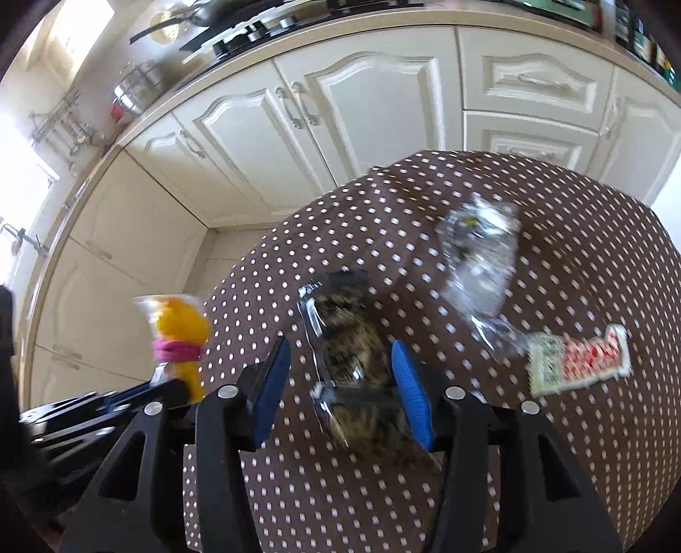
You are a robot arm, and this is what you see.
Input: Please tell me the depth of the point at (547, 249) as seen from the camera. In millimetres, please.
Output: Around 137 millimetres
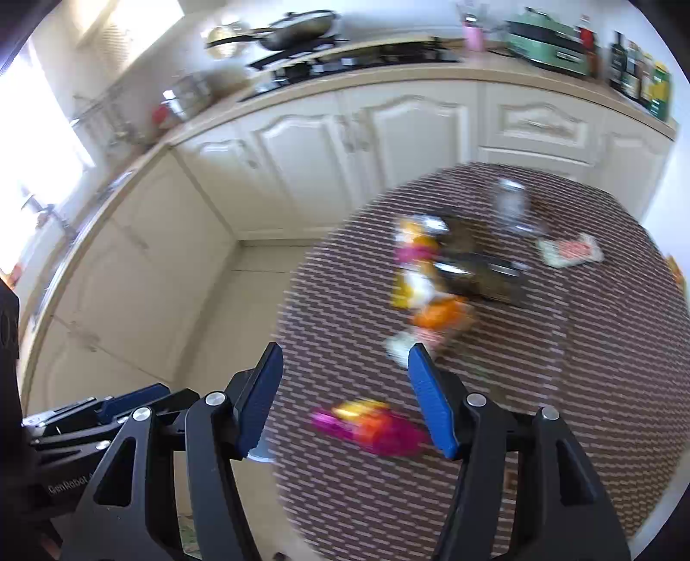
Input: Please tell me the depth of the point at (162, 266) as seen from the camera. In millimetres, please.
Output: Around 952 millimetres
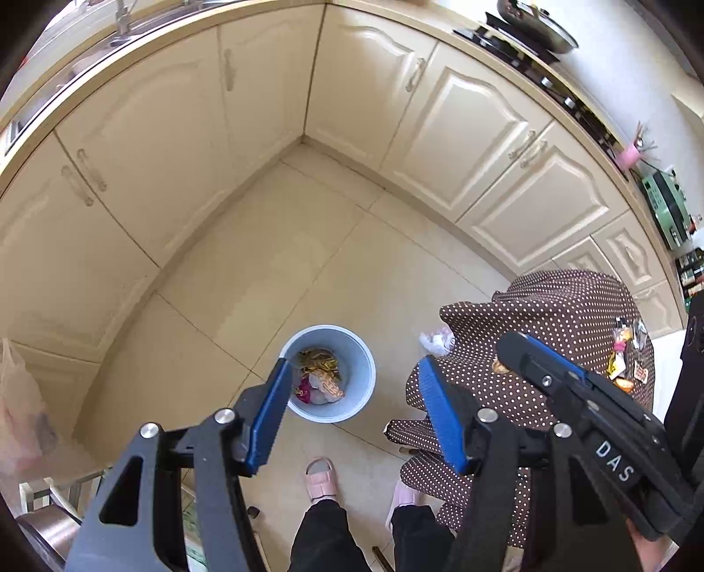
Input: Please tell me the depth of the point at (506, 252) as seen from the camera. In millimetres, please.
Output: Around 1055 millimetres
